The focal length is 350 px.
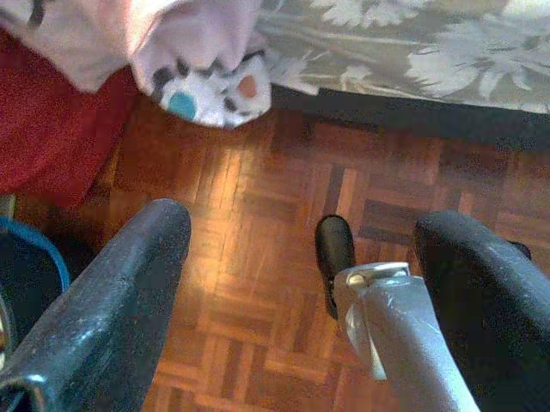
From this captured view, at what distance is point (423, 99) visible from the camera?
42.6cm

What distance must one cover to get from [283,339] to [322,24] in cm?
58.7

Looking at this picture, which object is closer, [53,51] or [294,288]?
[53,51]

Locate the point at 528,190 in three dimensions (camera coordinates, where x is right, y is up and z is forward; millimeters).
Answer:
(495, 29, 660)

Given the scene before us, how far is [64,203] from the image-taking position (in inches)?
23.96

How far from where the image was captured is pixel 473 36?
0.969ft

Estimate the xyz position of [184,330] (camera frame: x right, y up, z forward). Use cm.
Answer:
(-19.3, -26.5, 72.2)

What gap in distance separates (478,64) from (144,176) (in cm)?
60.3

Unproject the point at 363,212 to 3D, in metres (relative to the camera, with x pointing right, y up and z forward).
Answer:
(0.174, -0.013, 0.675)

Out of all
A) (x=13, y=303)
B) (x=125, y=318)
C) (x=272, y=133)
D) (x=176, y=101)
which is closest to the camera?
(x=125, y=318)

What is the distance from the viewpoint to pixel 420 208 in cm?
66.8

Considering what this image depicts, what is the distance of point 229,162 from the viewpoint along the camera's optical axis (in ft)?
2.261

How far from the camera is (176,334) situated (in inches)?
28.47

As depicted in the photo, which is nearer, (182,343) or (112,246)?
(112,246)

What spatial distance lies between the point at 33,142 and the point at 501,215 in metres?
0.810

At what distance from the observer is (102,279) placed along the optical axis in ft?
0.202

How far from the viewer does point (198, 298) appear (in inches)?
28.10

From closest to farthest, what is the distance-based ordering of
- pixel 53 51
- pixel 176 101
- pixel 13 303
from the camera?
pixel 176 101 < pixel 53 51 < pixel 13 303

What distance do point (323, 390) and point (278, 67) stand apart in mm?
623

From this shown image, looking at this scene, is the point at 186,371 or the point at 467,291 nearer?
the point at 467,291

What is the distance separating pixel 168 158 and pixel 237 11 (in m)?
0.480

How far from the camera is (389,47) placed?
330 mm

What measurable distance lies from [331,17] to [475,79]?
0.582 ft
